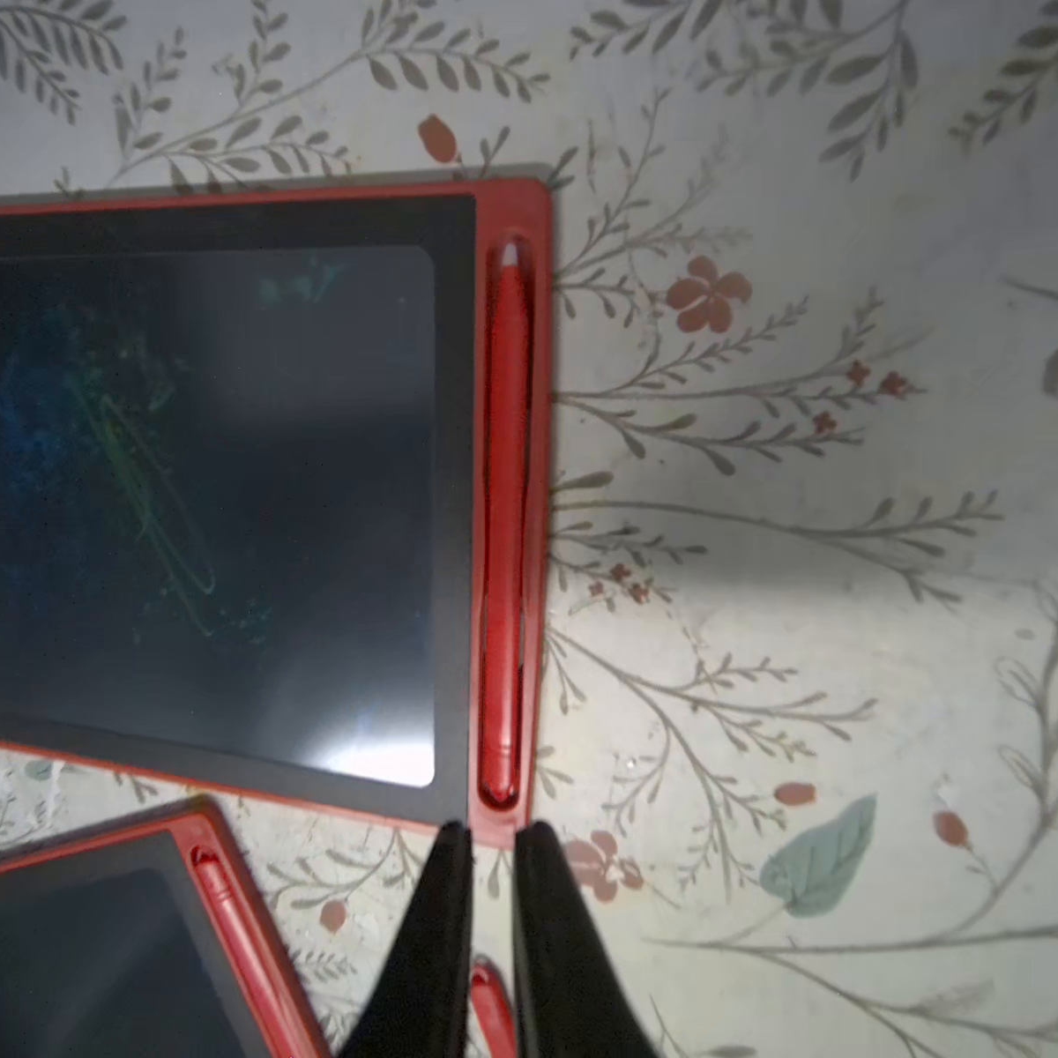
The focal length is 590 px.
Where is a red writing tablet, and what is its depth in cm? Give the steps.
Position in the image: (177, 431)
Endpoints: (157, 200), (184, 780)
Size in the image = sqrt((184 - 157)^2 + (780 - 200)^2) = 581 px
True size ≈ 14.1 cm
Depth = focal length * true size / size in the image = 590 * 14.1 / 581 = 14.3 cm
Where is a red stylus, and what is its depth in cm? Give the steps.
Position in the image: (506, 350)
Endpoints: (497, 808), (512, 243)
Size in the image = sqrt((512 - 497)^2 + (808 - 243)^2) = 565 px
True size ≈ 12.1 cm
Depth = focal length * true size / size in the image = 590 * 12.1 / 565 = 12.6 cm
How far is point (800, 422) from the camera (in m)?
0.118
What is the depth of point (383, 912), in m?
0.164
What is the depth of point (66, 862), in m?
0.184
